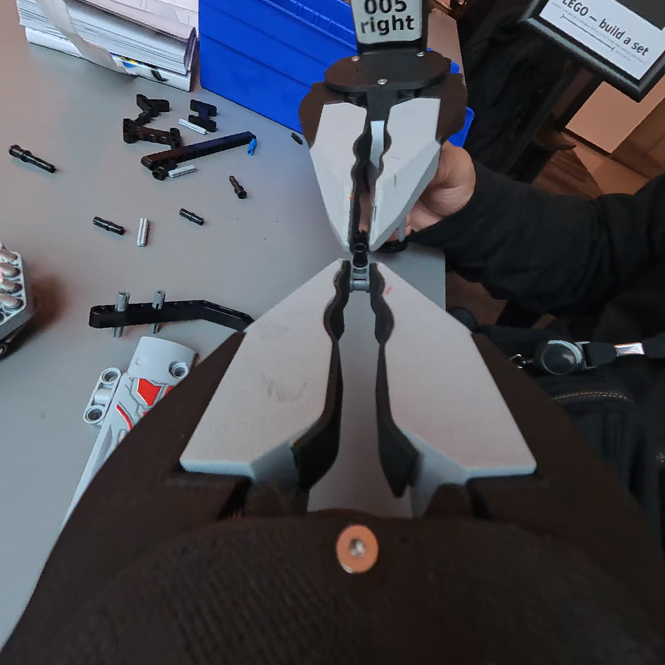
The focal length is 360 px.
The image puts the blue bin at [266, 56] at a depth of 33.0 cm.
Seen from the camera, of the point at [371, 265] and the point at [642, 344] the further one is the point at [642, 344].
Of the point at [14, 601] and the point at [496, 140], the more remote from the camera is the point at [496, 140].
